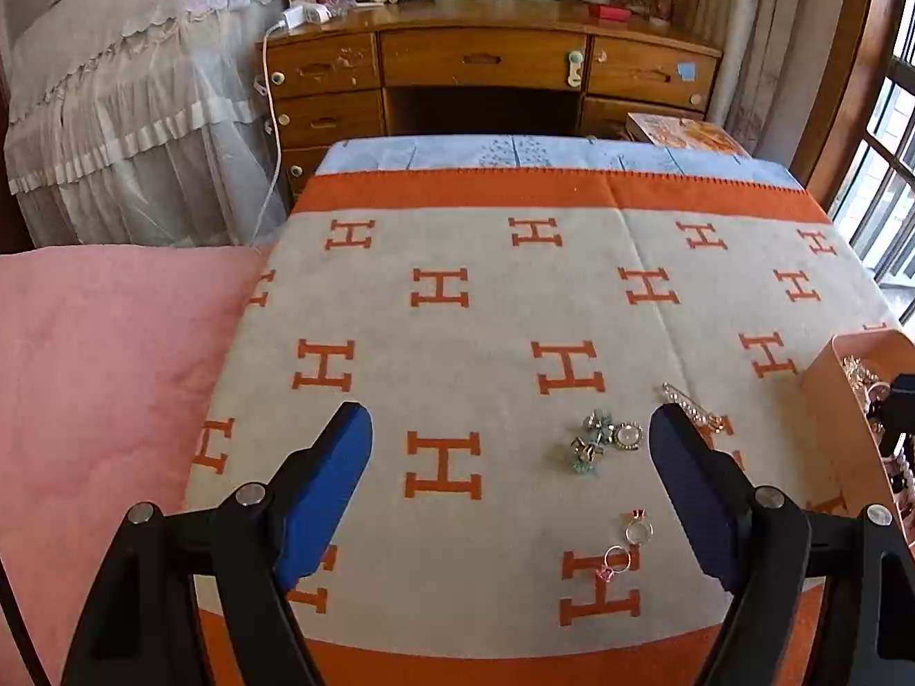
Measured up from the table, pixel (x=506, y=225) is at zero centimetres.
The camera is twenty-five centimetres above the table.
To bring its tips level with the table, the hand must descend thirteen centimetres.
